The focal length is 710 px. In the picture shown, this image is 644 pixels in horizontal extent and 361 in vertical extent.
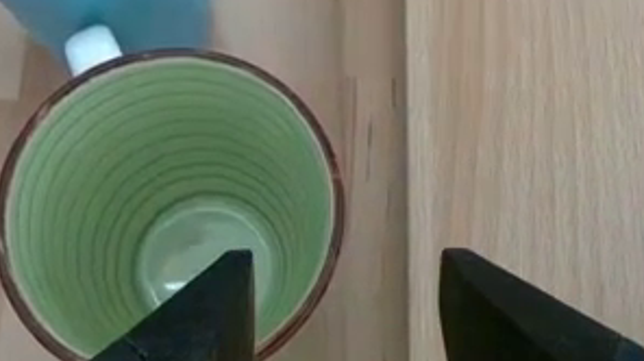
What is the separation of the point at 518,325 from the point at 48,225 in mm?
147

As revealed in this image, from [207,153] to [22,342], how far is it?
112 mm

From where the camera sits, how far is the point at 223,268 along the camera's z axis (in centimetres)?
9.7

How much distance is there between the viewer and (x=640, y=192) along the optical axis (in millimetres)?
248

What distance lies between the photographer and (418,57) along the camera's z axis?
258mm

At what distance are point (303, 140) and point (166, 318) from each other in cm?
11.1

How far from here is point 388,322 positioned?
0.276 m

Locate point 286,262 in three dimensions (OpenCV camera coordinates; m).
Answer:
(-0.013, 0.028, 0.247)

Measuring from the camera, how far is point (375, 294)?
27.8 cm

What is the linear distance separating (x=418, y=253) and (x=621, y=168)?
0.259 feet

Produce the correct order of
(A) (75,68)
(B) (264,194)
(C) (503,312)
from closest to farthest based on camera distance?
(C) (503,312), (A) (75,68), (B) (264,194)

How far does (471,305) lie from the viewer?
0.303ft

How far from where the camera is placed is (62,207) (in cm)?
19.7

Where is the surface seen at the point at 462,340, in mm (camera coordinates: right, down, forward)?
(19, 22, 97)

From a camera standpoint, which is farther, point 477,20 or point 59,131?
point 477,20

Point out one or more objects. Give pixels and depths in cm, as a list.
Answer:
- green mug [168,203]: 25.5 cm

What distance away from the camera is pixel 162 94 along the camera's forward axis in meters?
0.197

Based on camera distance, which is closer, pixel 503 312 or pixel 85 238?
pixel 503 312
